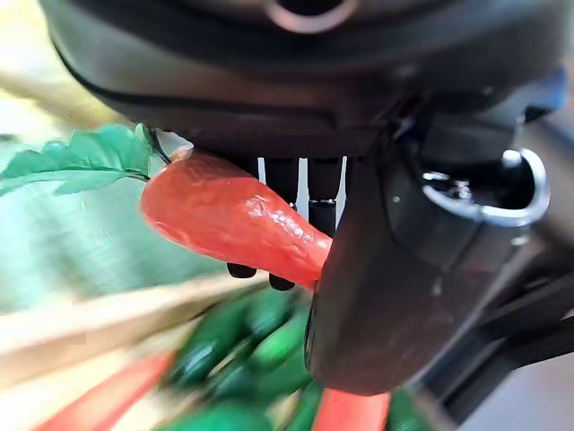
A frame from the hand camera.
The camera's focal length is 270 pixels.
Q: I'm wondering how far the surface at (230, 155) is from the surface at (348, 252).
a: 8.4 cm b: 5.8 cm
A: b
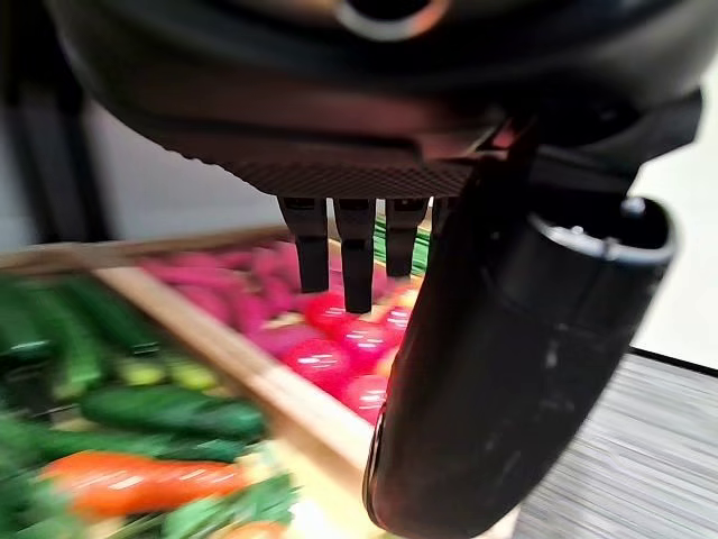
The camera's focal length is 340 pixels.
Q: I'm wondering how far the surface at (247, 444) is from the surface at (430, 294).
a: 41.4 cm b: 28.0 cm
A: b
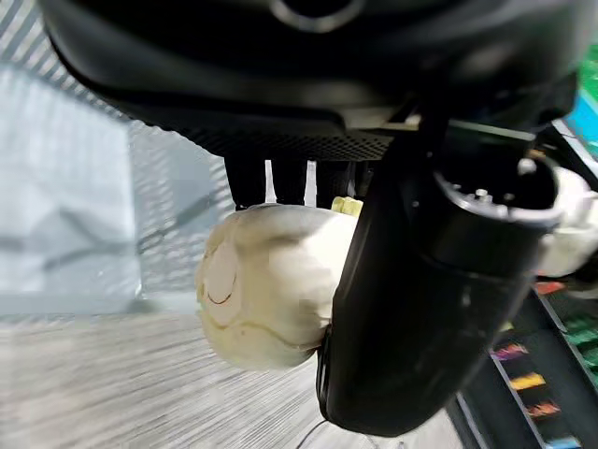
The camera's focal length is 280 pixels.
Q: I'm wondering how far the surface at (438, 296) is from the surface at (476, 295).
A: 0.7 cm
